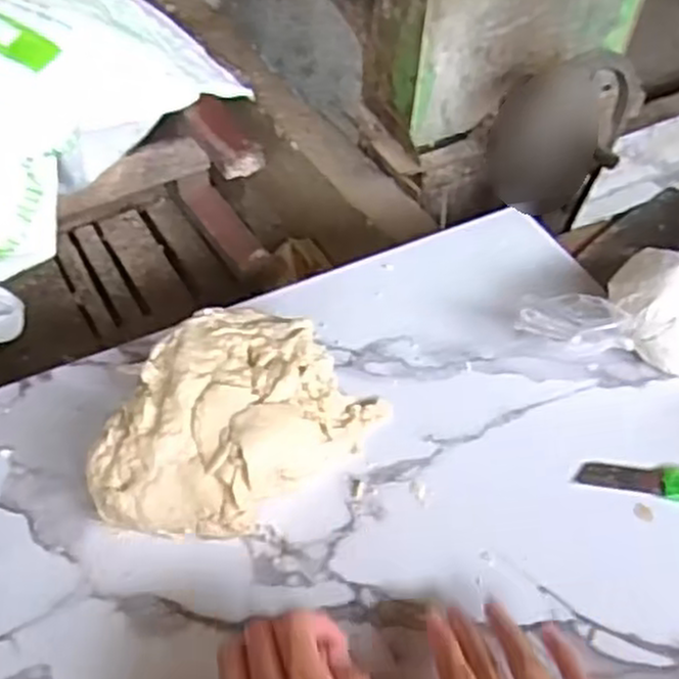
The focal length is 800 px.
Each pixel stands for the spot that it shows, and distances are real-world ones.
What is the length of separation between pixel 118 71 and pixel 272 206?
370mm

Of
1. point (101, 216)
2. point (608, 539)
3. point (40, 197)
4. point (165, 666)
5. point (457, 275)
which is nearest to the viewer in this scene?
point (165, 666)

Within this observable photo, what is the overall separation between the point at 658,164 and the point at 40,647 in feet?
6.374

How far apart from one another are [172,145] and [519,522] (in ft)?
2.590

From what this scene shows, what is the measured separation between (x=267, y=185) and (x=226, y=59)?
0.645 feet

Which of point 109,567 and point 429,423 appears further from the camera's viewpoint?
point 429,423

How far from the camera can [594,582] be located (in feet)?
1.536

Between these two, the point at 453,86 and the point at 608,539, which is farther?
the point at 453,86

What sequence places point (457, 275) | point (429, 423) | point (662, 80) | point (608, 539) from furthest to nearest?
point (662, 80)
point (457, 275)
point (429, 423)
point (608, 539)

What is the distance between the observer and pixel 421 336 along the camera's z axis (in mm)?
589

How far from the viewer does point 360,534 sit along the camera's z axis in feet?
1.596

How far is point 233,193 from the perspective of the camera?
1289 millimetres

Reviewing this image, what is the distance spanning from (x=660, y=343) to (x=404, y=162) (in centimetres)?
53.3

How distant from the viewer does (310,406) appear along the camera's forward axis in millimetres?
501

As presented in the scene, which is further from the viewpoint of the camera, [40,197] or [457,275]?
[40,197]

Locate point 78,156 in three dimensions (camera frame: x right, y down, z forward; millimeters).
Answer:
(-312, -218, 950)

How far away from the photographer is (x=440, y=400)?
55.1cm

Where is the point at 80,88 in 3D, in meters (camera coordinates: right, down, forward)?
(-0.298, -0.289, 0.918)

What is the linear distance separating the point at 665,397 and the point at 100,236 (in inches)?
35.31

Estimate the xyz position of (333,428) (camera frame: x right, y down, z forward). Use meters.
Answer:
(-0.004, 0.058, 0.514)

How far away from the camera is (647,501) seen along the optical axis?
0.501 metres

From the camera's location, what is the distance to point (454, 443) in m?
0.529

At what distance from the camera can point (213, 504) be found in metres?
0.458
